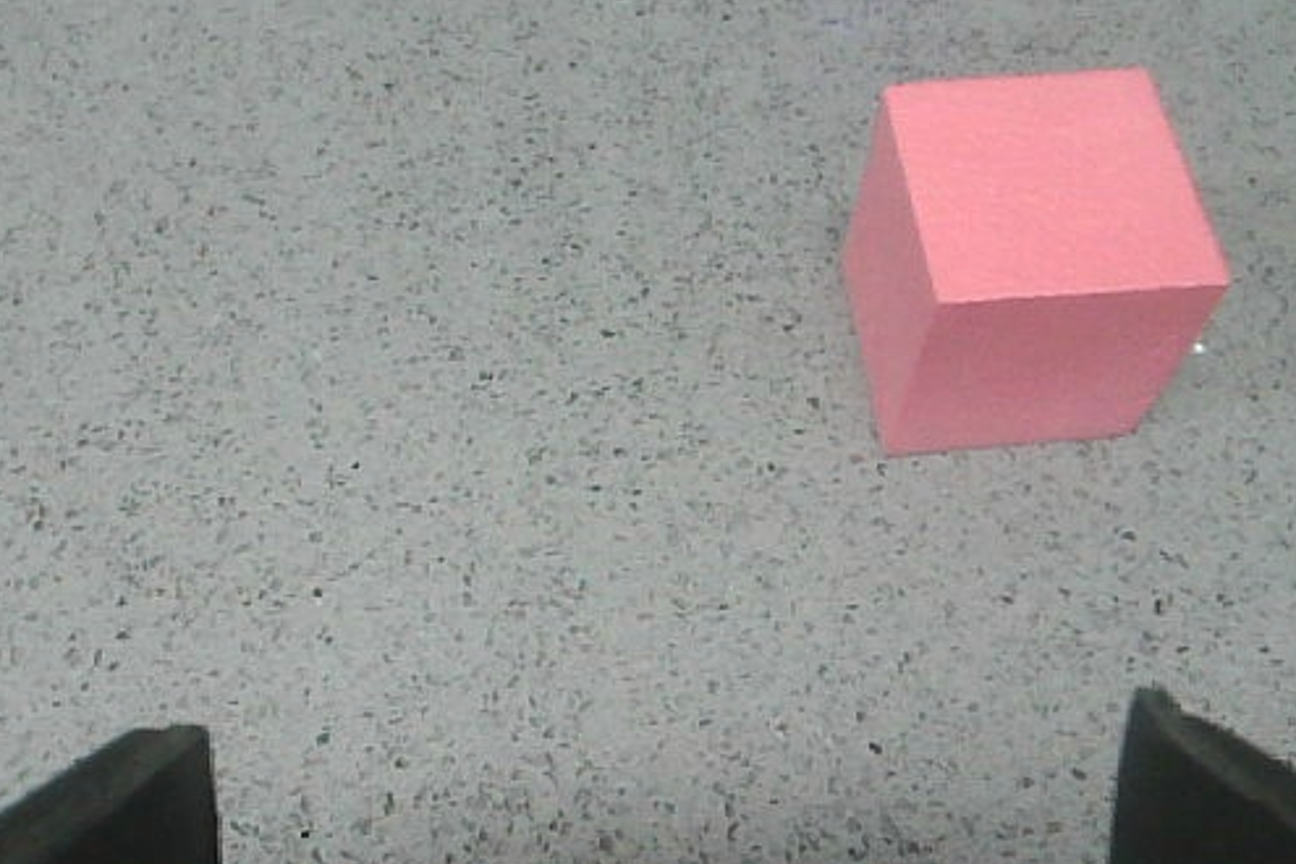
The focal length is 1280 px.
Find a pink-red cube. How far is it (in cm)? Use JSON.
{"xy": [1032, 252], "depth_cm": 25.7}
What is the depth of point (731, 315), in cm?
31.8
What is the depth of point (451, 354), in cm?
31.0
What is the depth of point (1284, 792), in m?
0.089
